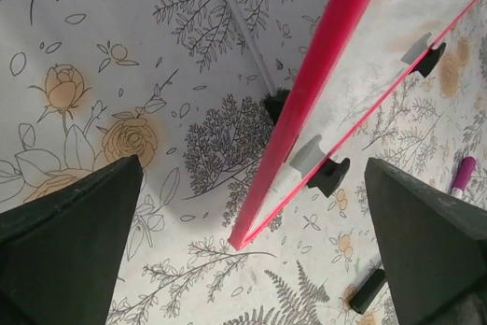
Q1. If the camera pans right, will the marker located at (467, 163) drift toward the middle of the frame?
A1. yes

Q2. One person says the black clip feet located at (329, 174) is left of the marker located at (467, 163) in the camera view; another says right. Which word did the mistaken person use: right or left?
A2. right

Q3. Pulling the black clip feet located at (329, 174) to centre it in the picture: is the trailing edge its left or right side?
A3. right

